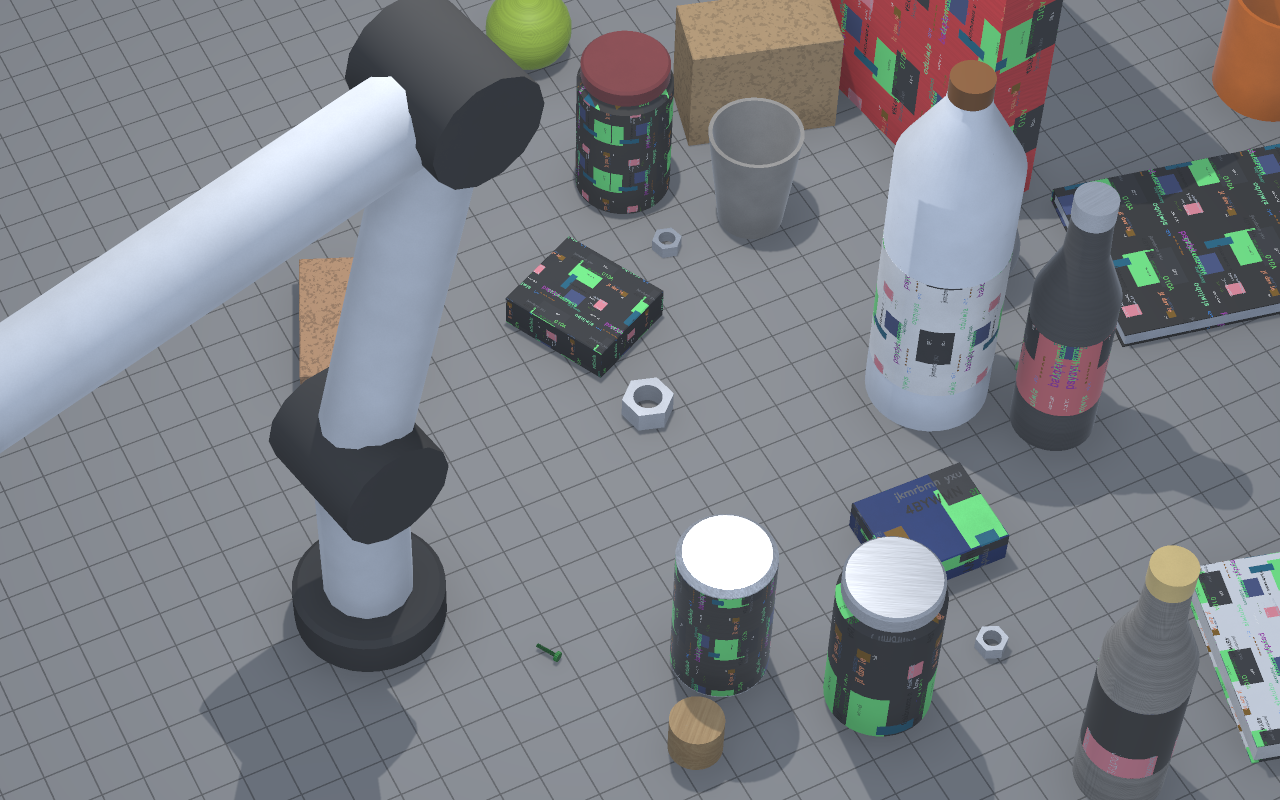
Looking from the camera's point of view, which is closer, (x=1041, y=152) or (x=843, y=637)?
(x=843, y=637)

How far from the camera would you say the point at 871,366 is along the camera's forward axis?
2.178m

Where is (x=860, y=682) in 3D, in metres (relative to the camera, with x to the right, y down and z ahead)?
(0.141, 0.180, 1.976)

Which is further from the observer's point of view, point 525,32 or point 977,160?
point 525,32

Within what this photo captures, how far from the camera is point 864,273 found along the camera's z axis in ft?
7.458

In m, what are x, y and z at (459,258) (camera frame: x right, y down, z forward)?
(-0.132, -0.104, 2.273)

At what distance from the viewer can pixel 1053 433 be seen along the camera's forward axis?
216.0 centimetres

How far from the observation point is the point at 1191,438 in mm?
2185

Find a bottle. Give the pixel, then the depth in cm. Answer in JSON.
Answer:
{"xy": [945, 257], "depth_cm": 203.8}

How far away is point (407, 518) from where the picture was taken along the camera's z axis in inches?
76.58

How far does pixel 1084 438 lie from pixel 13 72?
2.838 feet

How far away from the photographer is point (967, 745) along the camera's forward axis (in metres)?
2.023

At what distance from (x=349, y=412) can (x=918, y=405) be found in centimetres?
46.5

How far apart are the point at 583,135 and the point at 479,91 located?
554 mm

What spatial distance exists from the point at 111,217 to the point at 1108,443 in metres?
0.747

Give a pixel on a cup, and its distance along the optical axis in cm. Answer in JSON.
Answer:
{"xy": [754, 164], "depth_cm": 229.9}

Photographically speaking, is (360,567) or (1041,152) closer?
(360,567)

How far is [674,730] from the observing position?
198.8 centimetres

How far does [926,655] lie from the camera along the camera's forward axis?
1.959 m
